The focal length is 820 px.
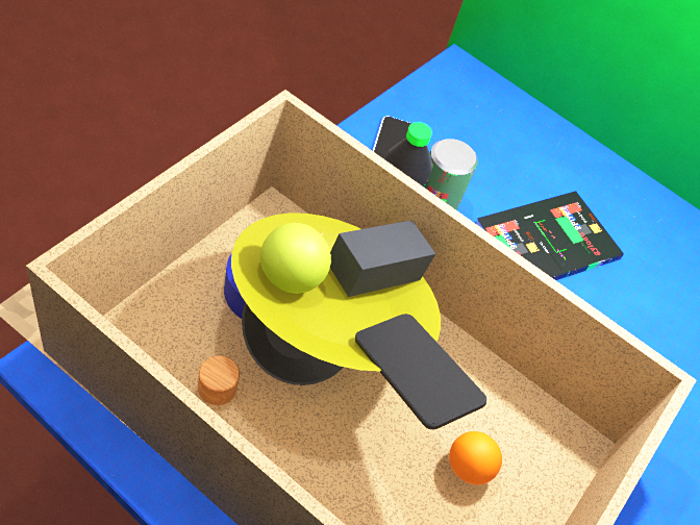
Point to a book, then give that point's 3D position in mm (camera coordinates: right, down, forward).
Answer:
[554,235], at (300, -39, 1208)

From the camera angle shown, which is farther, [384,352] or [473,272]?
[473,272]

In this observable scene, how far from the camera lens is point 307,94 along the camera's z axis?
8.711 ft

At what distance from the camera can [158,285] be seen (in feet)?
3.419

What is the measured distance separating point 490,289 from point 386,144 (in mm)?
351

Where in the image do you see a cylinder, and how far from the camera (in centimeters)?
[218,380], 93.8 centimeters

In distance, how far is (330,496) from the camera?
921mm

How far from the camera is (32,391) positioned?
93.2 cm

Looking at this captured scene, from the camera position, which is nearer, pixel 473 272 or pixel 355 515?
pixel 355 515

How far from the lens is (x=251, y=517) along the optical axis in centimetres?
84.3

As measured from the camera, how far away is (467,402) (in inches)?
32.70

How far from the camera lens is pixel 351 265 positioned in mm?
945

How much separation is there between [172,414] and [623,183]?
0.847 metres

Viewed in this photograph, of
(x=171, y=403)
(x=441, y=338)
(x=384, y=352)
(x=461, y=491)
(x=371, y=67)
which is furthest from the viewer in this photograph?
(x=371, y=67)

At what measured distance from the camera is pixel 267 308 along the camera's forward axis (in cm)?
89.1

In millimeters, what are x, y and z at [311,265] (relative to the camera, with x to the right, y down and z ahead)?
(-41, 3, 891)

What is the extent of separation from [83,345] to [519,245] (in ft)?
2.045

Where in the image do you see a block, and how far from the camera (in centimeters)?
(380, 257), 95.0 centimeters

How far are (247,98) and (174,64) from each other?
10.38 inches

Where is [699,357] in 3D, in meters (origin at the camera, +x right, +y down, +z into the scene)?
(0.485, 0.132, 1.142)

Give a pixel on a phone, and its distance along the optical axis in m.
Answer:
[421,371], 0.864 m
